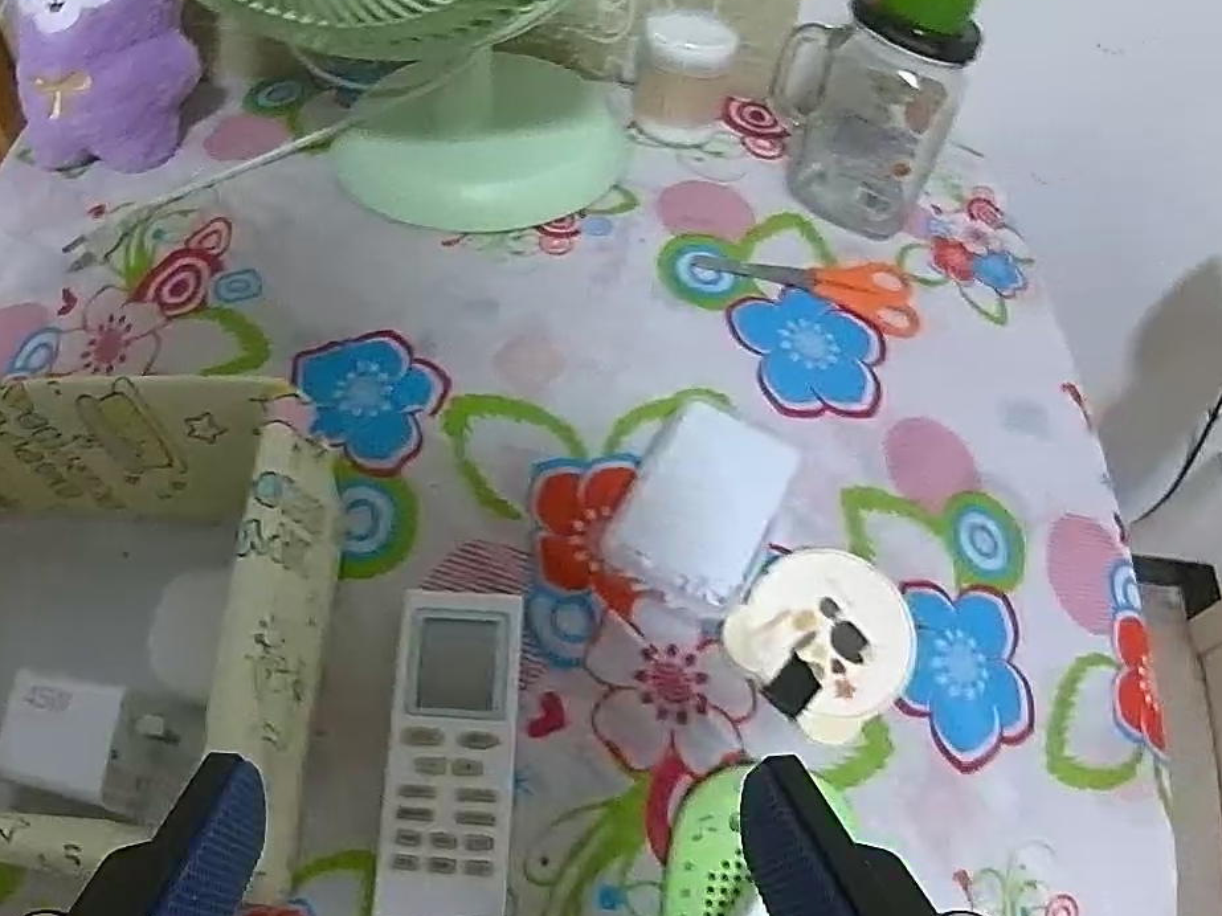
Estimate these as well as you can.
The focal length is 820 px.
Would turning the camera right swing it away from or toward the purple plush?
away from
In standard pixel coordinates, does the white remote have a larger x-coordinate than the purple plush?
yes
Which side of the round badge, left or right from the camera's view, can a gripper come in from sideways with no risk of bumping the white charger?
right
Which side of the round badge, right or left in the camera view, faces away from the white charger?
right
